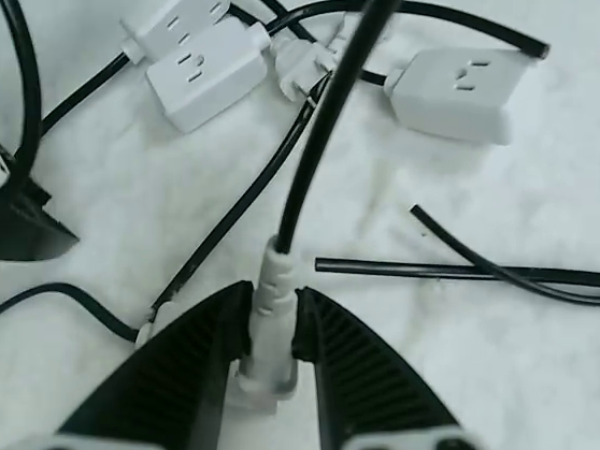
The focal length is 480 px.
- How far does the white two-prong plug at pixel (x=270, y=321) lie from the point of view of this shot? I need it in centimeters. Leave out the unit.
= 12.2
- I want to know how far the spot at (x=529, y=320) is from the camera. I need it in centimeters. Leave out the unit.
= 16.6
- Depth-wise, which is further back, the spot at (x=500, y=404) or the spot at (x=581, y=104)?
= spot at (x=581, y=104)
